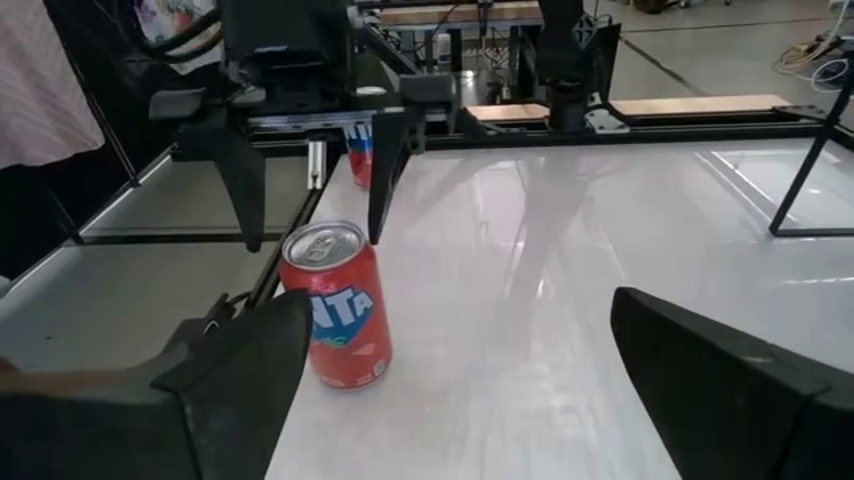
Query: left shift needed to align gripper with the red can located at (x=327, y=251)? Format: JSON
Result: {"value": true}
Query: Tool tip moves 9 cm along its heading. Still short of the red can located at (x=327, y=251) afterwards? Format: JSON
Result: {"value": true}
